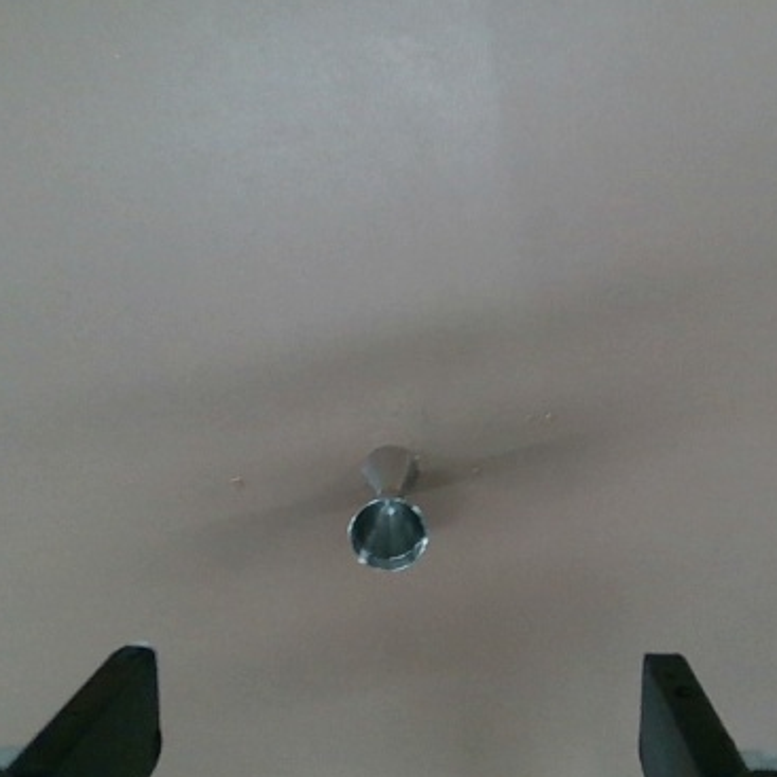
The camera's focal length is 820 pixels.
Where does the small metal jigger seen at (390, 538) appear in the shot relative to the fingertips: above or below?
above
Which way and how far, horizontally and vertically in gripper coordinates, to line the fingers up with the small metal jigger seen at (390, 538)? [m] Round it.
0.03 m left / 0.08 m down
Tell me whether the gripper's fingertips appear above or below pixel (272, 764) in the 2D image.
above
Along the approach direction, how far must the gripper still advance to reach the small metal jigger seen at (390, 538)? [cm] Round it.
34 cm
